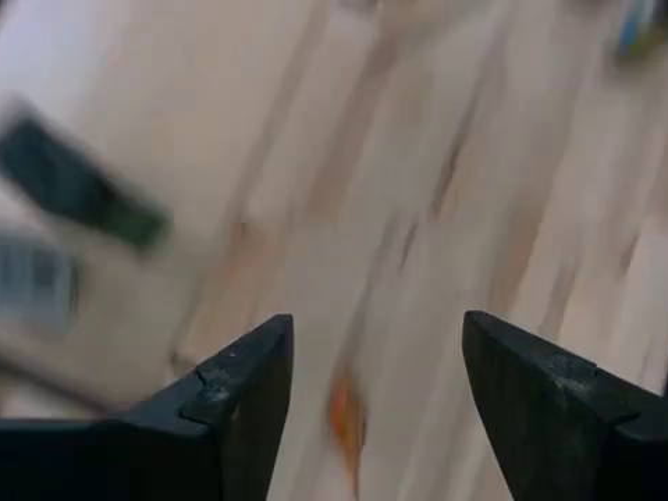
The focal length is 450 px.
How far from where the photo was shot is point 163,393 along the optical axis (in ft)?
0.219

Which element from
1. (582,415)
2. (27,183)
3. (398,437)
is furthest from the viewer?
(398,437)

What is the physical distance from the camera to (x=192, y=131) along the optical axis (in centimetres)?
43.4

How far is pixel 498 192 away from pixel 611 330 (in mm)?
158

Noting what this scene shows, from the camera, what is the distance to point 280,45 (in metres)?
0.447

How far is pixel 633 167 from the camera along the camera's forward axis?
0.422 metres

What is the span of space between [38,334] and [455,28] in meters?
0.492

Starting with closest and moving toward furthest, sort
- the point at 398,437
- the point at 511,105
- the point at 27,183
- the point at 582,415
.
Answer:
1. the point at 582,415
2. the point at 27,183
3. the point at 398,437
4. the point at 511,105

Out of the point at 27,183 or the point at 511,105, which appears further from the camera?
the point at 511,105

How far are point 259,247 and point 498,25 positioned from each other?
0.322 m

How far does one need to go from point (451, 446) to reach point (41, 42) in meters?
0.553

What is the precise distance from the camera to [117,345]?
40.2 cm

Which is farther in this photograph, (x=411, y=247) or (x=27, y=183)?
(x=411, y=247)

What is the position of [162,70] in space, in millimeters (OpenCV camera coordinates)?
(-170, -179, 445)

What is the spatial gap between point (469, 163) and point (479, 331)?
14.12 inches

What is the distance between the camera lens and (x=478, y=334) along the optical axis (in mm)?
95

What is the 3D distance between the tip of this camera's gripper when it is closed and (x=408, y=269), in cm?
30.6

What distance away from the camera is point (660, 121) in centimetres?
42.8

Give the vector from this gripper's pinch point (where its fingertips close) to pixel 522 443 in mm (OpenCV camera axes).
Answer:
(23, 14, -31)

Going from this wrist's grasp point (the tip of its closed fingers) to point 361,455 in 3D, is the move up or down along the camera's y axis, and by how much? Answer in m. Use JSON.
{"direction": "down", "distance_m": 0.156}

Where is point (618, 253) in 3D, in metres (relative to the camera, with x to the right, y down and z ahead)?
(0.260, 0.003, 0.409)

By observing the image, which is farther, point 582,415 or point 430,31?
point 430,31

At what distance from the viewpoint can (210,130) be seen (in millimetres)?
434

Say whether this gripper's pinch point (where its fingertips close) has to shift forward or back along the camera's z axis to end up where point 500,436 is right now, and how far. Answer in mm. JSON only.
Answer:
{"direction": "back", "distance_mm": 22}

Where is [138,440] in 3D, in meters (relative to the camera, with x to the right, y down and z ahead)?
(-0.018, 0.017, 0.040)

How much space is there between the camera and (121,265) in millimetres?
414

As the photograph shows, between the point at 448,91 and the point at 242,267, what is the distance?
26.0cm
